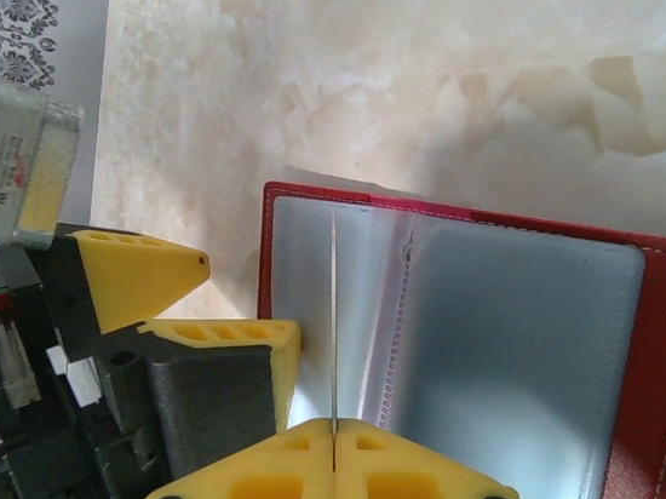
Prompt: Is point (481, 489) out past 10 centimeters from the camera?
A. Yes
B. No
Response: B

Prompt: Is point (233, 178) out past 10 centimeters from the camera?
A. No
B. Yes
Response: B

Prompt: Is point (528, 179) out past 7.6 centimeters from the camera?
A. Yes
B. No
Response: A

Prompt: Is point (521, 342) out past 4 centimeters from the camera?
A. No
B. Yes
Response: B

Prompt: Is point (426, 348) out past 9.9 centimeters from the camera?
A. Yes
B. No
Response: A

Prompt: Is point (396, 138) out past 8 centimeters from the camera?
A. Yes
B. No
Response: A

